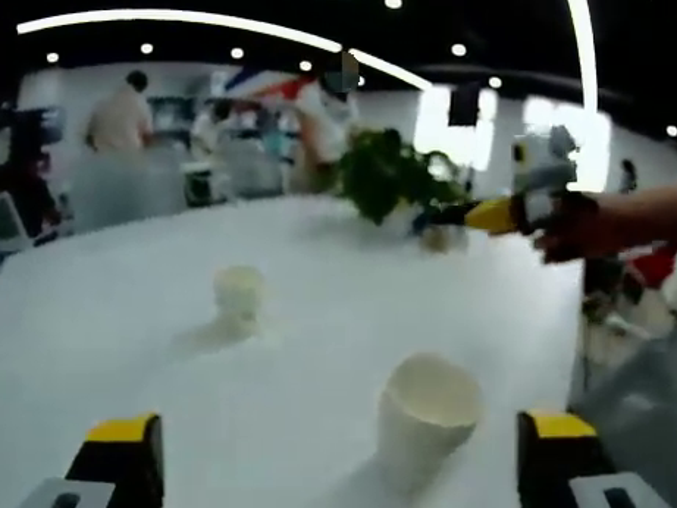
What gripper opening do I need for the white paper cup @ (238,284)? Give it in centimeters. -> Probably around 6.1 cm.
